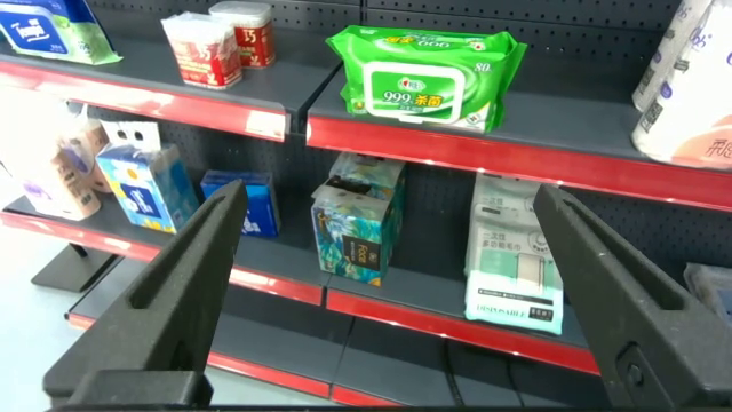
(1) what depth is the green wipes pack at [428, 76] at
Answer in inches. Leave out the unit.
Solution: 16.4
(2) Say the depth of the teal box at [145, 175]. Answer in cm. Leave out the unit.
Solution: 73.4
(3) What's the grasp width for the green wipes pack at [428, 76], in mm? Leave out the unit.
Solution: 103
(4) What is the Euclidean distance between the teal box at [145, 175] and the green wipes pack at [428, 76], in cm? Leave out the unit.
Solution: 60.0
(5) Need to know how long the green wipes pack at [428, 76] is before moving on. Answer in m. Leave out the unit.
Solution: 0.186
